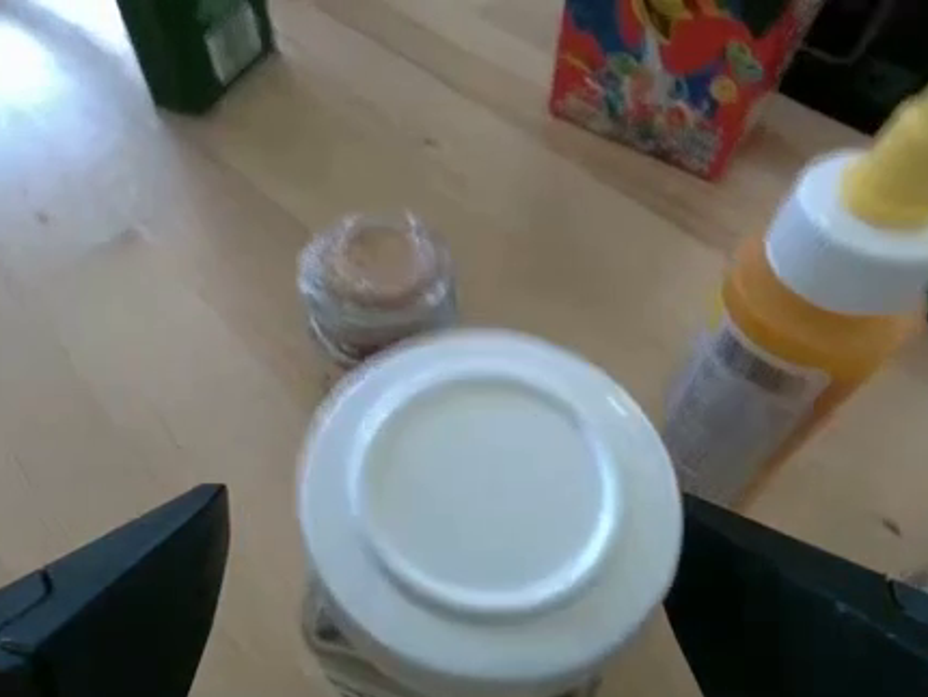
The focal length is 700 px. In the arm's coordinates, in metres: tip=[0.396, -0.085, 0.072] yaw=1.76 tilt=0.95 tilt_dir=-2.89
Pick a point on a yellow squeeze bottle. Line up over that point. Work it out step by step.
Yellow squeeze bottle: pixel (840, 305)
Going straight down, the gripper lands at: (435, 517)
Gap right in the image: about 0.073 m
Gap up in the image: about 0.036 m
Image right, in the arm's axes = (cos(yaw), sin(yaw)) = (cos(1.76), sin(1.76)) = (-0.188, 0.982)
Image up, in the arm's axes = (-sin(yaw), cos(yaw)) = (-0.982, -0.188)
Move = gap right * image right + gap up * image up = 0.073 * (-0.188, 0.982) + 0.036 * (-0.982, -0.188) = (-0.049, 0.065) m
Target = tip + move = (0.396, -0.085) + (-0.049, 0.065) = (0.347, -0.020) m
Distance to move = sqrt((-0.049)^2 + 0.065^2) = 0.081 m
Lined up already (within 0.02 m)? 0.081 >= 0.02, so no
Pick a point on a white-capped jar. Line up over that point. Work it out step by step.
White-capped jar: pixel (493, 501)
Going straight down, the gripper lands at: (435, 517)
Gap right in the image: about 0.006 m
Gap up in the image: about -0.011 m, ignoring height (the point only appears above the landing spot because of the viewpoint)
Image right, in the arm's axes = (cos(yaw), sin(yaw)) = (cos(1.76), sin(1.76)) = (-0.188, 0.982)
Image up, in the arm's axes = (-sin(yaw), cos(yaw)) = (-0.982, -0.188)
Move = gap right * image right + gap up * image up = 0.006 * (-0.188, 0.982) + (-0.011) * (-0.982, -0.188) = (0.010, 0.008) m
Target = tip + move = (0.396, -0.085) + (0.010, 0.008) = (0.406, -0.077) m
Distance to move = sqrt(0.010^2 + 0.008^2) = 0.013 m
Lined up already (within 0.02 m)? 0.013 < 0.02, so yes
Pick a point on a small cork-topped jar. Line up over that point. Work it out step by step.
Small cork-topped jar: pixel (370, 277)
Going straight down, the gripper lands at: (435, 517)
Gap right in the image: about -0.013 m
Gap up in the image: about 0.071 m
Image right, in the arm's axes = (cos(yaw), sin(yaw)) = (cos(1.76), sin(1.76)) = (-0.188, 0.982)
Image up, in the arm's axes = (-sin(yaw), cos(yaw)) = (-0.982, -0.188)
Move = gap right * image right + gap up * image up = -0.013 * (-0.188, 0.982) + 0.071 * (-0.982, -0.188) = (-0.067, -0.026) m
Target = tip + move = (0.396, -0.085) + (-0.067, -0.026) = (0.329, -0.111) m
Distance to move = sqrt((-0.067)^2 + (-0.026)^2) = 0.072 m
Lined up already (within 0.02 m)? 0.072 >= 0.02, so no
